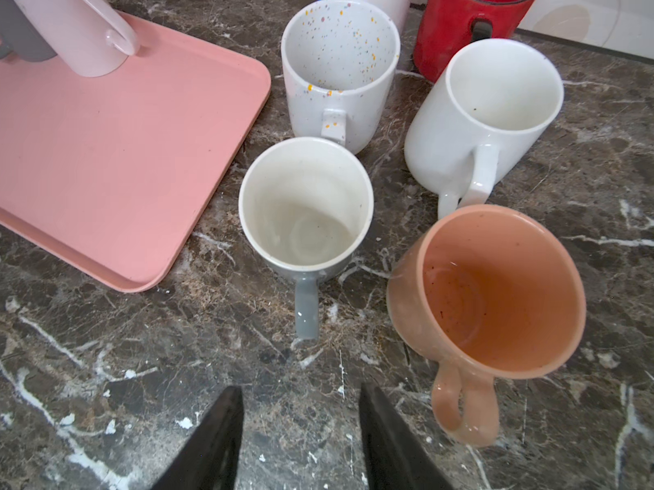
What depth does the camera see the bench located at <79, 360> at?
22.3 cm
What's the camera depth reading for the orange mug located at <491, 292>?
23.6 cm
quick check: pixel <407, 101> or the speckled mug located at <337, 63> closer to cam?
the speckled mug located at <337, 63>
I want the one farther from the camera, pixel <104, 104> or pixel <55, 288>.
pixel <104, 104>
Range to pixel <466, 472>?
21.8 cm
distance camera pixel <316, 74>
26.7 cm
